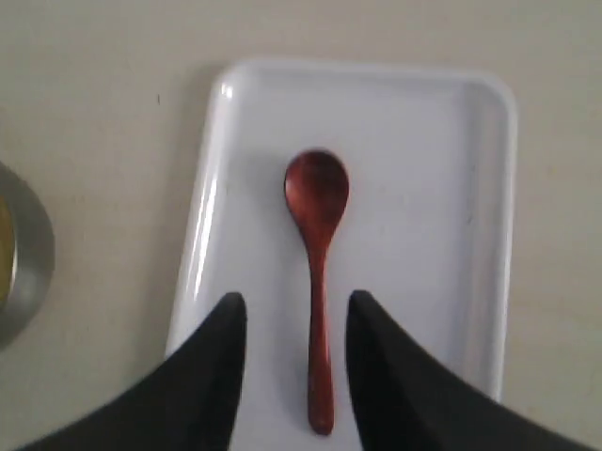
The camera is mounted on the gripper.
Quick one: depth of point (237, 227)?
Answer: 30.1 centimetres
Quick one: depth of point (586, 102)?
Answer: 29.5 centimetres
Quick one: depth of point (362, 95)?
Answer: 31.2 centimetres
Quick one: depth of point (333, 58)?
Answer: 32.2 centimetres
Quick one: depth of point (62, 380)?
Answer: 29.6 centimetres
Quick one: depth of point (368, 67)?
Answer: 31.0 centimetres
